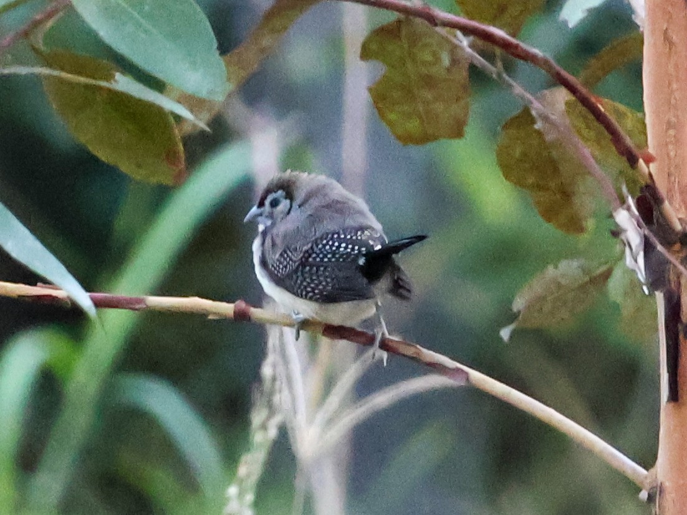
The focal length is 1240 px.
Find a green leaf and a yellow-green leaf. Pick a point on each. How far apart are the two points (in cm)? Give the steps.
Green leaf: pixel (116, 121), depth ~ 50.4 cm
Yellow-green leaf: pixel (547, 168), depth ~ 51.2 cm
Offset across the image ~ 17.8 cm
Depth offset = 51.2 - 50.4 = 0.8 cm
Distance = sqrt(offset across the image**2 + depth offset**2) = sqrt(17.8**2 + 0.8**2) = 17.8 cm
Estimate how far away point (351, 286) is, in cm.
64.7
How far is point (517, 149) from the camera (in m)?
0.514
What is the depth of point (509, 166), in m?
0.518
